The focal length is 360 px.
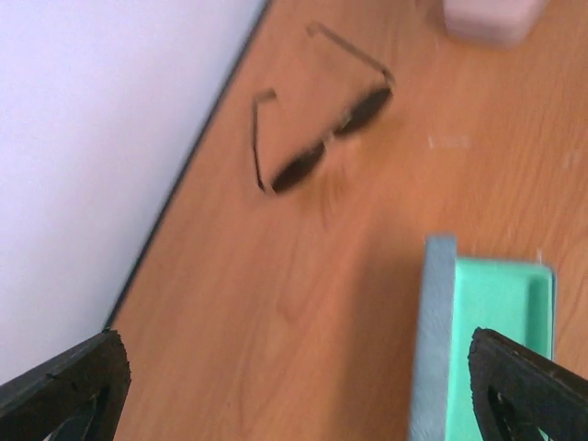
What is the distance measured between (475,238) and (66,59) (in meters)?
0.379

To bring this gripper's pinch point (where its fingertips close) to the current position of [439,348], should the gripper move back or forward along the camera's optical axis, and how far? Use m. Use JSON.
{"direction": "forward", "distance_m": 0.093}

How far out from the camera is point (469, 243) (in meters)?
0.273

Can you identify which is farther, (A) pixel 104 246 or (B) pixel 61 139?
(A) pixel 104 246

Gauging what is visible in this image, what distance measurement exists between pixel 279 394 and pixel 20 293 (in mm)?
275

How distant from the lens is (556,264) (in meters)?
0.244

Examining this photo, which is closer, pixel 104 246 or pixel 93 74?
pixel 93 74

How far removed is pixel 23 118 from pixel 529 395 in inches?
15.24

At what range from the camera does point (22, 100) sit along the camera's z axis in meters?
0.303

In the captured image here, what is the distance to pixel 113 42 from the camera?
0.346 m

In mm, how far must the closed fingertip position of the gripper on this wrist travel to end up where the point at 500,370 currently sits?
48

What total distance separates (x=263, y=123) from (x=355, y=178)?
0.132 meters

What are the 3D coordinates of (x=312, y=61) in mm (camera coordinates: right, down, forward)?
(24, -176, 393)

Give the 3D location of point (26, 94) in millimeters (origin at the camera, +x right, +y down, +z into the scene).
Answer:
(-227, -109, 304)

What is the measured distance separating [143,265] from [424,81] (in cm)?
35.6

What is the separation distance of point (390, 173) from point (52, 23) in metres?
0.316

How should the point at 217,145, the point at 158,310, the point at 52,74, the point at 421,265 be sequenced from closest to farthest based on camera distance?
the point at 421,265, the point at 52,74, the point at 158,310, the point at 217,145

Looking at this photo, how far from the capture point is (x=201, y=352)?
13.77 inches

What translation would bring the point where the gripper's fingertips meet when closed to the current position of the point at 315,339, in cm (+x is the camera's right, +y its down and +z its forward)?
(1.9, 6.5, 20.9)

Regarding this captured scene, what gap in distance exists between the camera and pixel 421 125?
31.6 cm

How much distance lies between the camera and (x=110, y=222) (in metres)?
0.407

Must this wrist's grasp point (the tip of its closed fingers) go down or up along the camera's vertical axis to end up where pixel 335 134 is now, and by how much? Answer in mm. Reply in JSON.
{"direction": "up", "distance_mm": 111}

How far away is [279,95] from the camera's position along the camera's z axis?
1.312 feet

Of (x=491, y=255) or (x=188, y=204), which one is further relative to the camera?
(x=188, y=204)

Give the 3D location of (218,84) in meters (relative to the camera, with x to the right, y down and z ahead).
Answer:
(-0.094, -0.177, 0.463)

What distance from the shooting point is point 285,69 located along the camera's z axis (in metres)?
0.407

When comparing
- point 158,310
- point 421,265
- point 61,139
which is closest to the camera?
point 421,265
